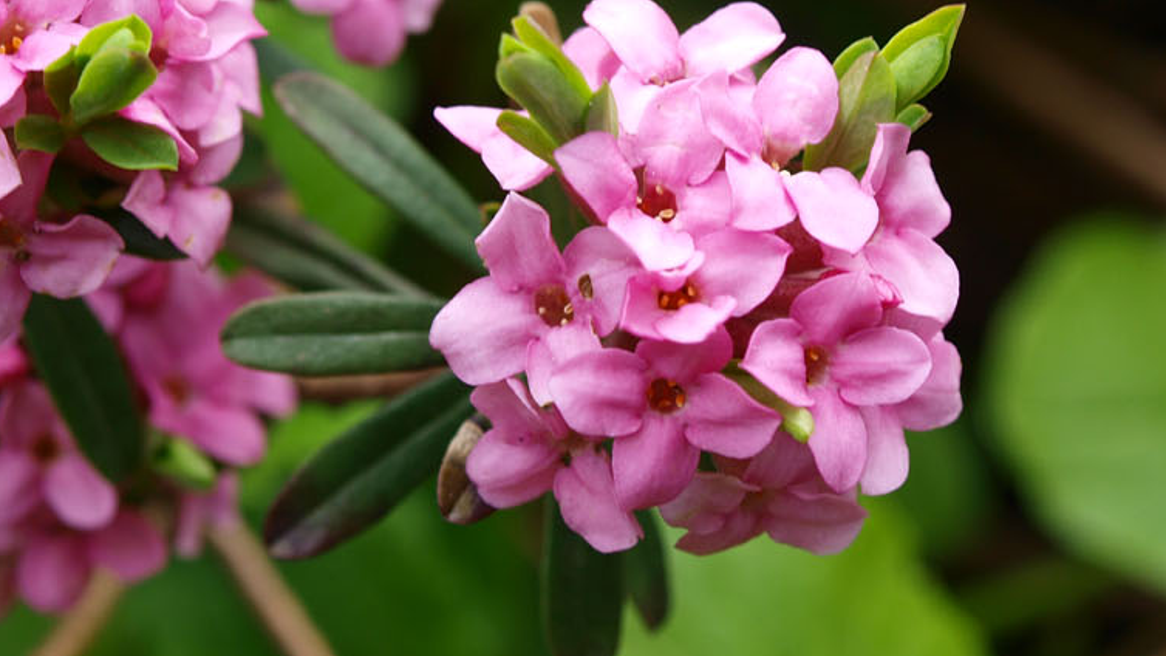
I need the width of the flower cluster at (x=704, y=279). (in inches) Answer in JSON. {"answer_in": 1.3}
